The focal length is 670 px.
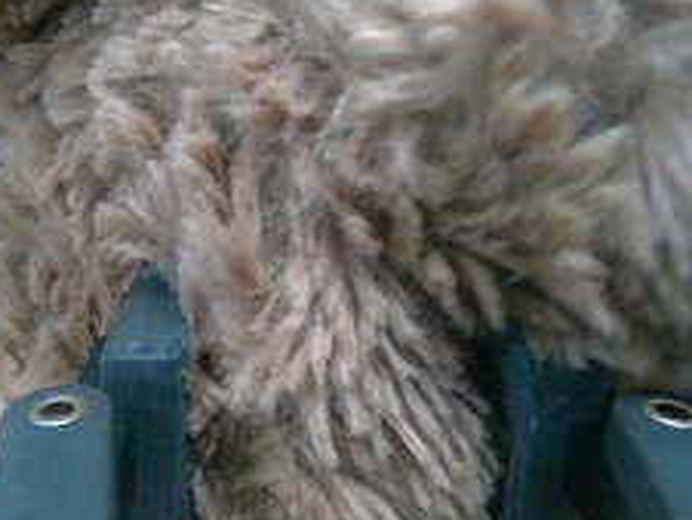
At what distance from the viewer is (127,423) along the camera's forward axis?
7.2cm

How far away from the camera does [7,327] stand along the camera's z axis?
0.10 m

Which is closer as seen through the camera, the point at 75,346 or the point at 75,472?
the point at 75,472

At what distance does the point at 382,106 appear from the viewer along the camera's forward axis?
0.234 ft

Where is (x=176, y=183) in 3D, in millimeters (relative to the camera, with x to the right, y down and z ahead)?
(-20, -9, 77)

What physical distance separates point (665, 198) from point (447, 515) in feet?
0.13

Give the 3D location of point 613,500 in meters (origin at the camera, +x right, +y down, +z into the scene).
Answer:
(0.027, 0.025, 0.073)

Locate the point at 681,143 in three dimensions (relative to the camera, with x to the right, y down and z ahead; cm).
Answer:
(3.2, -1.1, 6.9)

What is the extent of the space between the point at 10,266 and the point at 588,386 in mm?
80

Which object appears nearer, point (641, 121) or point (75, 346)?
point (641, 121)

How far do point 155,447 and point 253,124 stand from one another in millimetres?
38

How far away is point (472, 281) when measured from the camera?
0.249 feet

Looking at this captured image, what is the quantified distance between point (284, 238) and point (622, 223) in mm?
35

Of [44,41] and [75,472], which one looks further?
[44,41]

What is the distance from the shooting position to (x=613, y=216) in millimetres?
71

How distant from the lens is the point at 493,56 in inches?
2.70

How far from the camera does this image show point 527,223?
72 millimetres

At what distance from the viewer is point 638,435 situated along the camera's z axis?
6.9 cm

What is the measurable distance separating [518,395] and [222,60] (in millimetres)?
50

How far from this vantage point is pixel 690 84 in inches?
2.68
